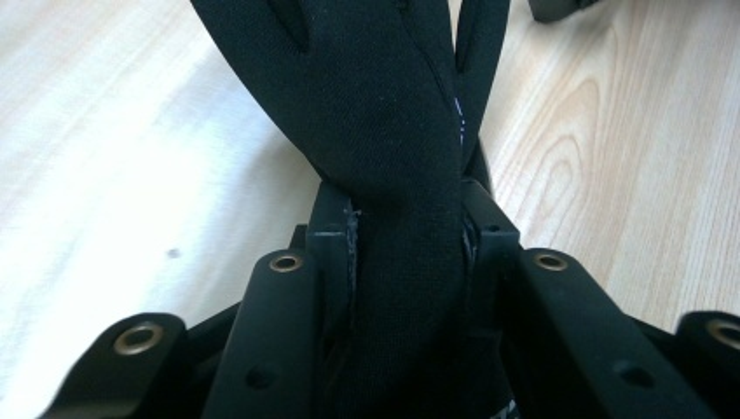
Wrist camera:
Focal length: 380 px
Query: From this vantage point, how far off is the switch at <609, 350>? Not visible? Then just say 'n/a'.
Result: n/a
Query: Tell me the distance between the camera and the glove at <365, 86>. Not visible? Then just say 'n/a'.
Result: ~85 mm
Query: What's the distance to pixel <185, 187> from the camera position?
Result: ~143 mm
